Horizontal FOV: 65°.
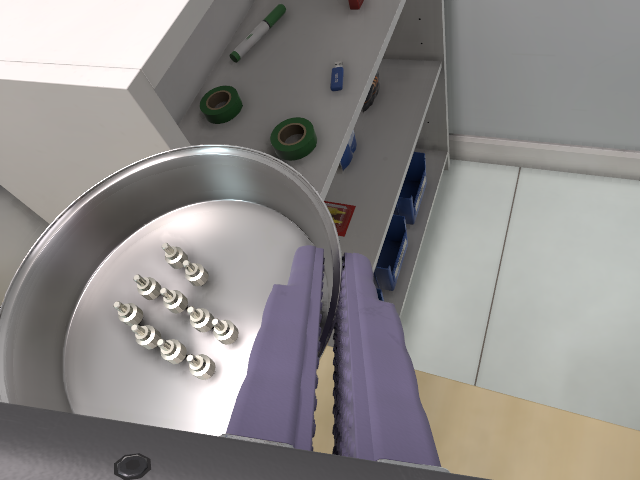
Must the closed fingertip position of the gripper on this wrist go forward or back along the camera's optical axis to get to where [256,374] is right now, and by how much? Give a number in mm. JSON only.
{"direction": "back", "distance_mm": 97}

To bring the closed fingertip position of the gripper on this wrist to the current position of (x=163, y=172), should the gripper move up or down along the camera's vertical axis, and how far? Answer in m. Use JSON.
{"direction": "up", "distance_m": 0.048}

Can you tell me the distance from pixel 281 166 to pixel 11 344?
0.449 ft

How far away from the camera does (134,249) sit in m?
0.255

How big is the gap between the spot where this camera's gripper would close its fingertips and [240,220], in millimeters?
65

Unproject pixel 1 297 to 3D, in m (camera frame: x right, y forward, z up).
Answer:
(-0.384, 0.605, -0.069)

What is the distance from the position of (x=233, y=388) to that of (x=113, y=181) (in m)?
0.117

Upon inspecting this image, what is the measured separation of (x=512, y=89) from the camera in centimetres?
125.2

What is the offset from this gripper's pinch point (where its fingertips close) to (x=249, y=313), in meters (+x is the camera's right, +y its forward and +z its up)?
(-0.035, 0.014, -0.017)

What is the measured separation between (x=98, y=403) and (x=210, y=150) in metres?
0.123

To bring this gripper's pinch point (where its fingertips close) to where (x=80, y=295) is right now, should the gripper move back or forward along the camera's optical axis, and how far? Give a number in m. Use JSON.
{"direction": "forward", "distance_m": 0.040}

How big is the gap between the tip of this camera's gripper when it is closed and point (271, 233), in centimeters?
4.7

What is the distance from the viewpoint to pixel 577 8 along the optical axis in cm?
102.6

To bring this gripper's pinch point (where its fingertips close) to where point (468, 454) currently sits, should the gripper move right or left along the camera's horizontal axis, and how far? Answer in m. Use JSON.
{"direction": "right", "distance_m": 0.124}

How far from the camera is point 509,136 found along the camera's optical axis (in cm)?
139.1

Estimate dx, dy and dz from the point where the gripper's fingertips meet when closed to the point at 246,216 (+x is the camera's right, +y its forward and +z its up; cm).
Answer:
(-4.0, 4.2, 2.7)

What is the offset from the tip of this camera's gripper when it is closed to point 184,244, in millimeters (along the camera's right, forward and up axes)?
(-71, 42, 13)

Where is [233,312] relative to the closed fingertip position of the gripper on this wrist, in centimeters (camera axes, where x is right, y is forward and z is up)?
(-4.2, 1.6, -1.7)

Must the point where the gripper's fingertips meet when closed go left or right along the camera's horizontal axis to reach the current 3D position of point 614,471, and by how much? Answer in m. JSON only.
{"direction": "right", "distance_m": 0.231}

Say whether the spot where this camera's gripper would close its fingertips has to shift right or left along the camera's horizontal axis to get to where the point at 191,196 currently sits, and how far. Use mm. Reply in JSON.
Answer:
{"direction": "left", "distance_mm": 70}
